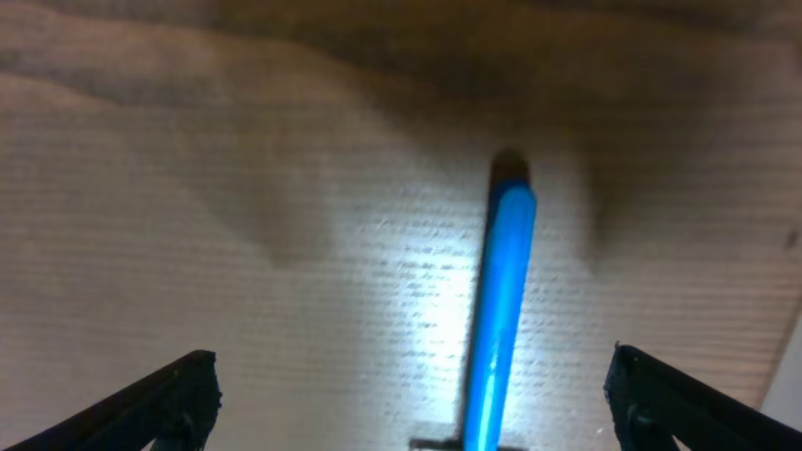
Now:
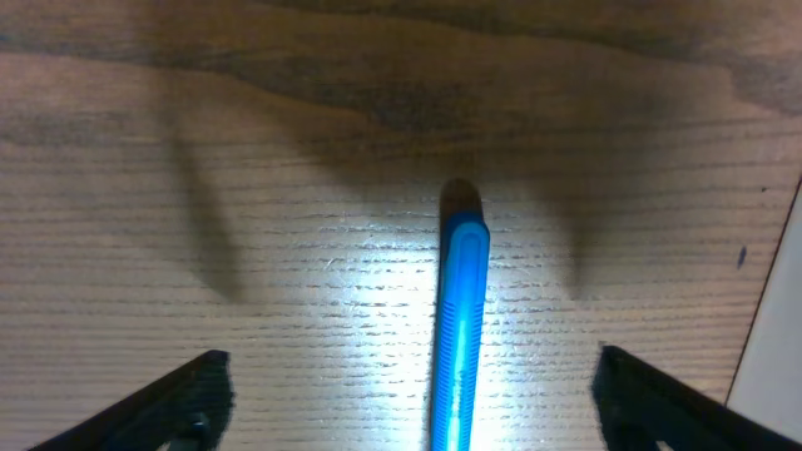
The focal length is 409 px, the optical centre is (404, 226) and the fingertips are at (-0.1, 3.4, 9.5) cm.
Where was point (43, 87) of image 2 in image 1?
[141, 52]
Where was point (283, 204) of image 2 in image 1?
[343, 166]
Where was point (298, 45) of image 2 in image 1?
[365, 16]
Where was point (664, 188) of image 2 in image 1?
[714, 165]
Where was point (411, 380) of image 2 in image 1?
[450, 341]
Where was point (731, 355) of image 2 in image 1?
[773, 338]
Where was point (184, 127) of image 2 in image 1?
[262, 92]
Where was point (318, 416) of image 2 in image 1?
[362, 370]
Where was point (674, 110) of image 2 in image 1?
[729, 87]
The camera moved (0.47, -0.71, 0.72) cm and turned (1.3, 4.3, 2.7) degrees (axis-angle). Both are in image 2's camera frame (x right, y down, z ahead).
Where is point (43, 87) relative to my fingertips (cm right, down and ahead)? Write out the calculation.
In image 1: (141, 52)
Lens distortion: small
Corrected for the turn = (141, 52) rotated by (-1.3, -4.3, -2.7) degrees = (90, 68)
Shift in x = 90 − 43 = 47 px
Pixels from centre = 90 − 404 = -314 px
Depth = (focal length × move right − pixels from centre × move ahead) / shift = (409 × 0.47 − (-314) × 0.72) / 47 = (192.23 − (-226.08)) / 47 = 418.31 / 47 = 8.9 cm
Right of the camera ≈ -8.0 cm
Down from the camera ≈ -3.1 cm
Offset = (right, down, depth) − fingertips = (-8.0, -3.1, 8.9) − (-0.1, 3.4, 9.5) = (-7.9, -6.5, -0.6) cm
If I closed now, would that point be between the fingertips? no
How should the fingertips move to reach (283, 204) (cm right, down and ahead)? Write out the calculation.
In image 1: (343, 166)
Lens distortion: small
Corrected for the turn = (343, 166) rotated by (-1.3, -4.3, -2.7) degrees = (309, 178)
Shift in x = 309 − 283 = 26 px
Pixels from centre = 309 − 404 = -95 px
Depth = (focal length × move right − pixels from centre × move ahead) / shift = (409 × 0.47 − (-95) × 0.72) / 26 = (192.23 − (-68.4)) / 26 = 260.63 / 26 = 10.0 cm
Right of the camera = (x − centre x) × depth / focal length = (283 − 404) × 10.0 / 409 = -3.0 cm
Down from the camera = (y − centre y) × depth / focal length = (204 − 226) × 10.0 / 409 = -0.5 cm
Offset = (right, down, depth) − fingertips = (-3.0, -0.5, 10.0) − (-0.1, 3.4, 9.5) = (-2.9, -3.9, 0.5) cm
If I closed now, would that point be between the fingertips? no
